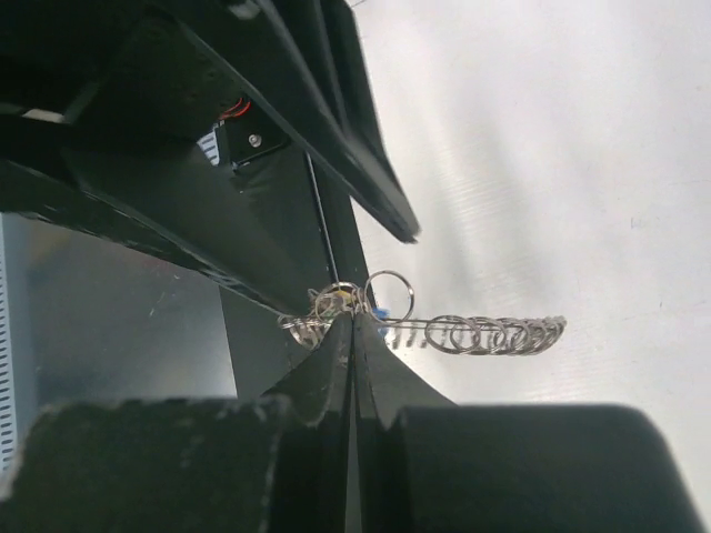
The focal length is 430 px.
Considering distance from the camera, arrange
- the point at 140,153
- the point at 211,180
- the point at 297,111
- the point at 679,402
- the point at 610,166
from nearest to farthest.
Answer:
1. the point at 297,111
2. the point at 140,153
3. the point at 211,180
4. the point at 679,402
5. the point at 610,166

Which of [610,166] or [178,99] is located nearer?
[178,99]

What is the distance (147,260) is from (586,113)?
479 mm

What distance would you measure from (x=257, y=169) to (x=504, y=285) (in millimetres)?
282

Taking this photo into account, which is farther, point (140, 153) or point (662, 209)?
point (662, 209)

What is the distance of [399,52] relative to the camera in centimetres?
43.5

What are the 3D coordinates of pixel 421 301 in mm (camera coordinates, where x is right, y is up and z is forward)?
(59, -27, 398)

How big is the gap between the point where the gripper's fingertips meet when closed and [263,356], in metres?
0.312

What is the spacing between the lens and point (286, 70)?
0.099 m

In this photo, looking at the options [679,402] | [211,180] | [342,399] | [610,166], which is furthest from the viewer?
[610,166]

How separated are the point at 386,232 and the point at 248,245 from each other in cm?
28.5

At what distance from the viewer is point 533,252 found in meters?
0.370

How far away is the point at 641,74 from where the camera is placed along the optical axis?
0.359 meters

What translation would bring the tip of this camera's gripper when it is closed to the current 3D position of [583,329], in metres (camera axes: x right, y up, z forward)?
(0.186, -0.029, 0.201)

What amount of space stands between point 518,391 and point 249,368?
25.9 centimetres

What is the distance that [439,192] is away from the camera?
404mm

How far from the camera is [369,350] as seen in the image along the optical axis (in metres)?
0.107

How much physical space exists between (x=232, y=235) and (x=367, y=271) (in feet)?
0.940

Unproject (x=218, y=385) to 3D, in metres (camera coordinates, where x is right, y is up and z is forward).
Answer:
(-0.146, -0.119, 0.454)

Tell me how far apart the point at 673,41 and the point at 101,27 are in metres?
0.428

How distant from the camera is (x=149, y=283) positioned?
0.500m

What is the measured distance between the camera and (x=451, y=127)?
408 mm

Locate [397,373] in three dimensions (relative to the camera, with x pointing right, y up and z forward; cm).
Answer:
(0.9, -2.2, 9.2)

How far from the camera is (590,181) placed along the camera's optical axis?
36.2 cm

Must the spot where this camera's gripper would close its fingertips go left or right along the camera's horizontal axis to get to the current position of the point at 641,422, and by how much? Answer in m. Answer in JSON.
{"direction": "right", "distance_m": 0.023}

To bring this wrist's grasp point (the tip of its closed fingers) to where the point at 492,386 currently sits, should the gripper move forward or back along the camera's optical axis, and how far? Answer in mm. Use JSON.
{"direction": "forward", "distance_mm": 219}

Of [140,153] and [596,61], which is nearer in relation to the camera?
[140,153]
